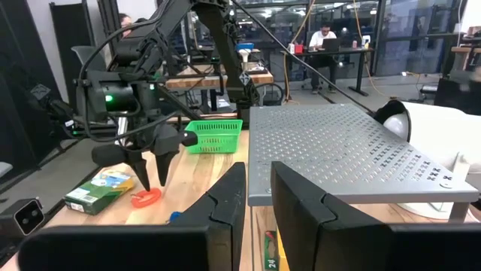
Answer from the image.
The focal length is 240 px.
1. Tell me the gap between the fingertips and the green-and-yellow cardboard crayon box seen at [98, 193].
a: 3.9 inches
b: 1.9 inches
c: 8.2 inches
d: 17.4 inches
d
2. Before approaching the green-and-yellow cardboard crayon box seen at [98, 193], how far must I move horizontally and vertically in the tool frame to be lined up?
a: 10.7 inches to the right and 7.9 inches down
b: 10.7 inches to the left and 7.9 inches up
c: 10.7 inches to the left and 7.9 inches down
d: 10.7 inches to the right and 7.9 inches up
c
